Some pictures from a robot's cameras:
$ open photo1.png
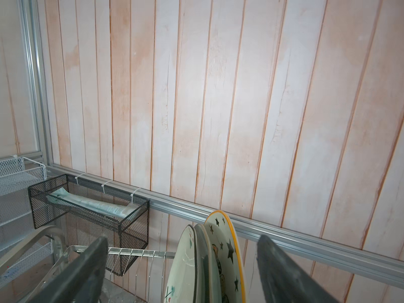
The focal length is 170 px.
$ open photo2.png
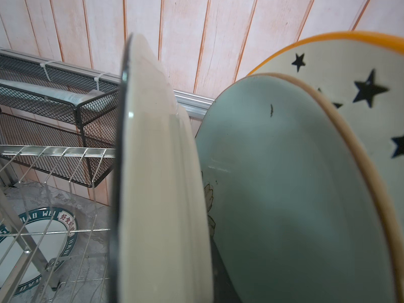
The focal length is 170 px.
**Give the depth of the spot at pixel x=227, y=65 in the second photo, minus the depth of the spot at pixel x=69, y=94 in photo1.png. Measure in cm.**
-22.7

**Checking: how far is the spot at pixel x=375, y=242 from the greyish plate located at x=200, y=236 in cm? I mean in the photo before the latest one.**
38.0

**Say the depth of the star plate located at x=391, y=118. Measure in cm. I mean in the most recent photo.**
7.4

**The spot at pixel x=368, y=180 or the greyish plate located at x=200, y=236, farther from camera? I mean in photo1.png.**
spot at pixel x=368, y=180

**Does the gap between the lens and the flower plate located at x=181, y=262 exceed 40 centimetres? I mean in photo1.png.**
No.

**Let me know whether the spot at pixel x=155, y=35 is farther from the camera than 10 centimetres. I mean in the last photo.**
Yes.

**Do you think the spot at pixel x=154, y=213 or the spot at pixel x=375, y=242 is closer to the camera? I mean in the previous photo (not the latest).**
spot at pixel x=375, y=242

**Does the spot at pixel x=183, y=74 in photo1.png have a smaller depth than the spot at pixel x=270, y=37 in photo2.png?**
No.

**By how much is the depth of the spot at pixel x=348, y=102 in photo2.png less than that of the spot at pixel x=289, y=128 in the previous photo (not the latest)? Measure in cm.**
29.6

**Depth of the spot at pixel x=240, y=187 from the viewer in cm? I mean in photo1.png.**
43.5

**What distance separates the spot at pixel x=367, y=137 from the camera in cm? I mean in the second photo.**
8.0

